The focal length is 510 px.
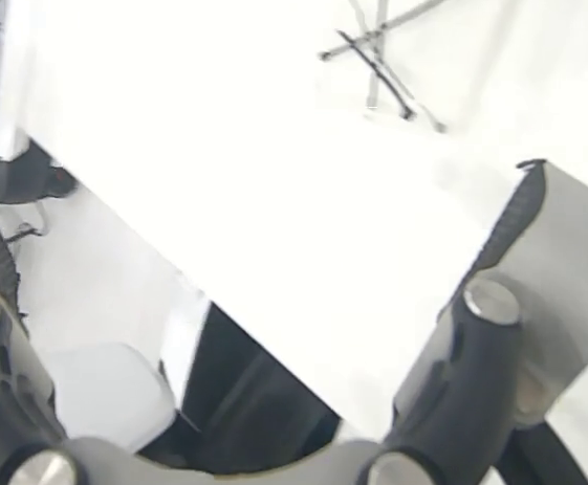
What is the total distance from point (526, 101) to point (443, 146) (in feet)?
0.128

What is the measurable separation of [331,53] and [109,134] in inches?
10.72

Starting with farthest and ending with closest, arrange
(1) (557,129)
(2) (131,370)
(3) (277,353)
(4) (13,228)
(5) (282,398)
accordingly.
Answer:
(4) (13,228) > (5) (282,398) > (2) (131,370) > (3) (277,353) > (1) (557,129)

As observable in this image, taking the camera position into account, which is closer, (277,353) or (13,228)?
(277,353)

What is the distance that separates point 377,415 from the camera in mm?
270

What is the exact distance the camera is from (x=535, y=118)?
20.5 cm

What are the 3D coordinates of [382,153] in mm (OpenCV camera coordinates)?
(46, -49, 253)

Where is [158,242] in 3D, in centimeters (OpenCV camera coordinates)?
(-11.5, -0.2, 39.8)

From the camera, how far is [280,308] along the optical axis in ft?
1.023

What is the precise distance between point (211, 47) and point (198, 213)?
4.95 inches

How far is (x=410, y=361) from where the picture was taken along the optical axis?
0.837 feet

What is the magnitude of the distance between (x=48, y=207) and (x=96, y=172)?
2.193m

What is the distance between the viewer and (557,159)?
20.1cm

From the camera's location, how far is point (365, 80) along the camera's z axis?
254 mm

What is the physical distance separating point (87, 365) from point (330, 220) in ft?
1.465

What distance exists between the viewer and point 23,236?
8.693 feet

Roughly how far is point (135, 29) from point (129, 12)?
0.023 meters

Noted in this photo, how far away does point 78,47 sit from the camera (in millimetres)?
482

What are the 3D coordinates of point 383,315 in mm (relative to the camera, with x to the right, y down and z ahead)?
(45, 35, 263)

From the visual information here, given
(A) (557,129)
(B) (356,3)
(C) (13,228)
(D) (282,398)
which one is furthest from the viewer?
(C) (13,228)

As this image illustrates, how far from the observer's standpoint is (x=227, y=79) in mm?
326

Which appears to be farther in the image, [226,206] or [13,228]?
[13,228]

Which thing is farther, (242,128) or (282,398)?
(282,398)
